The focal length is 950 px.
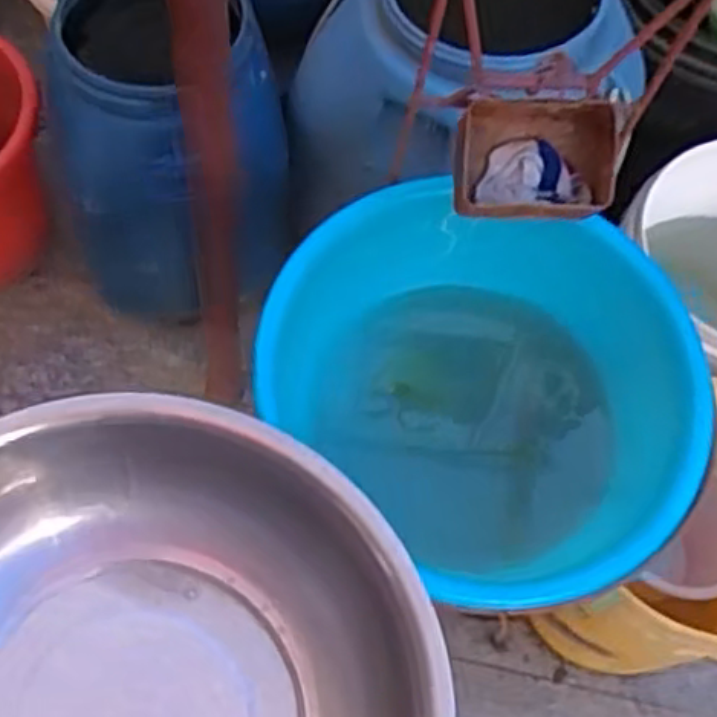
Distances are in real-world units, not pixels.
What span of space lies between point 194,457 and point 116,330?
0.863 metres

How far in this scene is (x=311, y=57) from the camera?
117.5cm

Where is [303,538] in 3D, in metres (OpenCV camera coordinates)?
(-0.037, 0.118, 0.605)

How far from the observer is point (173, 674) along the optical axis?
0.626 m

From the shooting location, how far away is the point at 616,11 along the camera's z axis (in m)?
1.042

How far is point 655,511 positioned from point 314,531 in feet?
1.038

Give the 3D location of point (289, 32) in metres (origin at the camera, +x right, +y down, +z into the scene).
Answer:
(-0.122, -0.544, 1.626)

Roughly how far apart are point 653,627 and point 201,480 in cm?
57.3

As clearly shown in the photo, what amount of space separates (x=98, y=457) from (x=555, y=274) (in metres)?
0.455

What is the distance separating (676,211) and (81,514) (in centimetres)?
95.6

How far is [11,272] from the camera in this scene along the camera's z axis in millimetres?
1444

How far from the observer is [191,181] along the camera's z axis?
1.064m

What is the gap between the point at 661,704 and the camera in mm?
1238

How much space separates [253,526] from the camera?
0.624m

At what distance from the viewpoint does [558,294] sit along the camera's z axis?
88.5cm

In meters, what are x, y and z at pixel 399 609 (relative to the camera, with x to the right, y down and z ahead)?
(0.023, 0.149, 0.555)

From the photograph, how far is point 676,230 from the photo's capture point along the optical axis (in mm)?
1326
